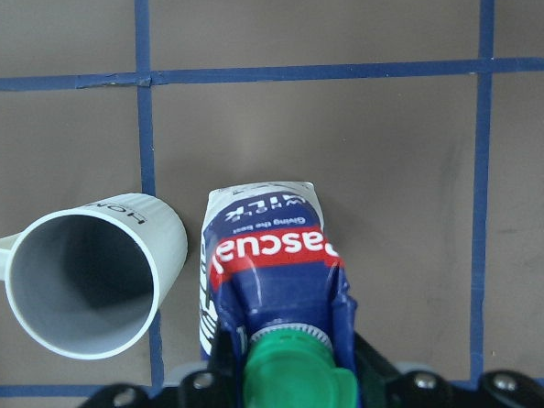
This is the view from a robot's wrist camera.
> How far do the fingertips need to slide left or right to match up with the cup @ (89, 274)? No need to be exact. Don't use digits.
Thirteen centimetres left
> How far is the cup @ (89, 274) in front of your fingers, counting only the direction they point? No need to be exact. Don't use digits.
Fourteen centimetres
